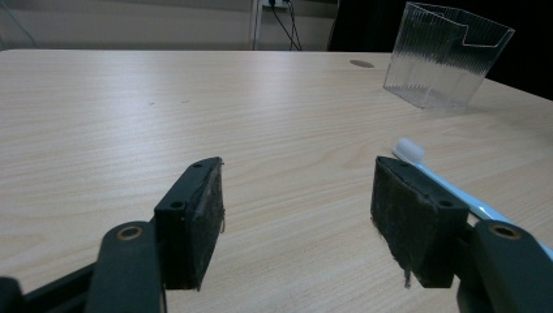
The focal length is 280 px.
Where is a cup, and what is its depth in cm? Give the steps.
Location: (444, 55)
Edge pixels: (396, 43), (487, 74)
Apparent span = sqrt((487 - 396)^2 + (74 - 43)^2) = 96 px
True span ≈ 12.6 cm
Depth = focal length * true span / apparent span = 280 * 12.6 / 96 = 36.8 cm
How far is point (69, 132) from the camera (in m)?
0.218
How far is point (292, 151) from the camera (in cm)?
24.3
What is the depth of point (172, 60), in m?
0.396
